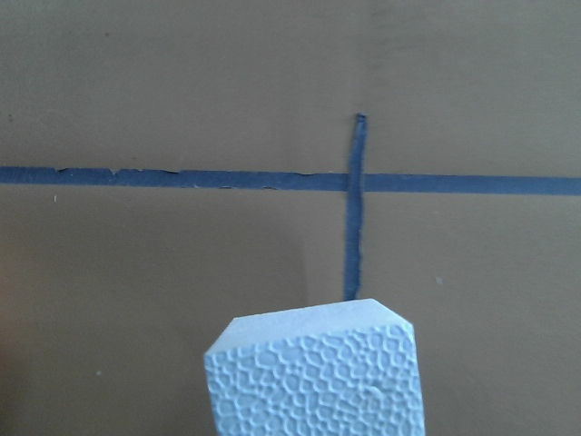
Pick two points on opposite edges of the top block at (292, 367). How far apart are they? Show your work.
True size: about 6.8 cm
Edge pixels: (205, 367), (417, 367)
Size in pixels = 417 - 205 = 212 px
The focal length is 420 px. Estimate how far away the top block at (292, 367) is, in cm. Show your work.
Depth = focal length * true size / size in pixels = 420 * 6.8 / 212 = 13.5 cm
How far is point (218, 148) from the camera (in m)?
0.23
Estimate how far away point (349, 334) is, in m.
0.14
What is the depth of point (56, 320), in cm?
23.2
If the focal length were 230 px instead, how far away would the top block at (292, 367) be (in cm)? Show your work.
Depth = focal length * true size / size in pixels = 230 * 6.8 / 212 = 7.4 cm
